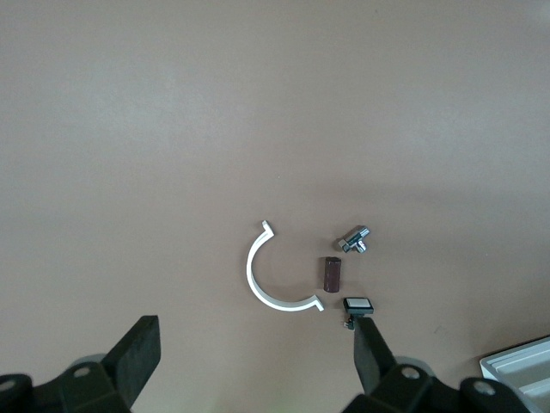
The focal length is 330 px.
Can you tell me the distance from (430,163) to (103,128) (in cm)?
58.3

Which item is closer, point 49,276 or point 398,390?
point 398,390

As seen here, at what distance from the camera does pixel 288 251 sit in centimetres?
62.5

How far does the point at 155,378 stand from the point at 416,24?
2.679 feet

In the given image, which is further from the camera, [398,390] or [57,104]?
[57,104]

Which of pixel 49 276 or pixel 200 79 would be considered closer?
pixel 200 79

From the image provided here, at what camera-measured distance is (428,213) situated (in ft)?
2.033

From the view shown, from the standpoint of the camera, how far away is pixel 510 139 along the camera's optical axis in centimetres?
59.9

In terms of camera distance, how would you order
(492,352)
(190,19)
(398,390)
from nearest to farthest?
1. (398,390)
2. (190,19)
3. (492,352)

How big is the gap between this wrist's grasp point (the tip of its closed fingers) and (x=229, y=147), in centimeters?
46.2

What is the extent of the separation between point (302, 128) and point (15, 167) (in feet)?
1.670

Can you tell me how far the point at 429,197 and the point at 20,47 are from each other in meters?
0.748

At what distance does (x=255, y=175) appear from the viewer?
0.596 meters

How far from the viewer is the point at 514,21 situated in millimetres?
562

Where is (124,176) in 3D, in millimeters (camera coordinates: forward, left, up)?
(589, 273, 59)

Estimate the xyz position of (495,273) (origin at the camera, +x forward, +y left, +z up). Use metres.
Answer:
(0.647, -0.427, -0.123)

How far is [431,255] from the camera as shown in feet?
2.085

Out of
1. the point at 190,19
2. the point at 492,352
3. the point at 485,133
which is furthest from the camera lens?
the point at 492,352

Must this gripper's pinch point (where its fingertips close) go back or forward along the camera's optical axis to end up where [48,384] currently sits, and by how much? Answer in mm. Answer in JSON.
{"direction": "back", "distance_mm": 61}

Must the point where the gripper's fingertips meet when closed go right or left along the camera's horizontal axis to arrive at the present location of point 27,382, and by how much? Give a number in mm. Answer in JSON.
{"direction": "left", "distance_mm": 67}

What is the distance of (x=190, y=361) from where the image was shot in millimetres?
661

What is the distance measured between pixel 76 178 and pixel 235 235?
0.299 metres

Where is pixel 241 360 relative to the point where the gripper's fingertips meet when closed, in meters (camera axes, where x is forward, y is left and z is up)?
(0.499, 0.061, -0.237)

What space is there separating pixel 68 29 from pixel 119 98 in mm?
131

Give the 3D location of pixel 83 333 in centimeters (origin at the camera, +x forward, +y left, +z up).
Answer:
(64.3, 37.8, -24.0)

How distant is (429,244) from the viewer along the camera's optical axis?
2.071 ft

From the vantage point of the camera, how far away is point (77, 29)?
1.780 ft
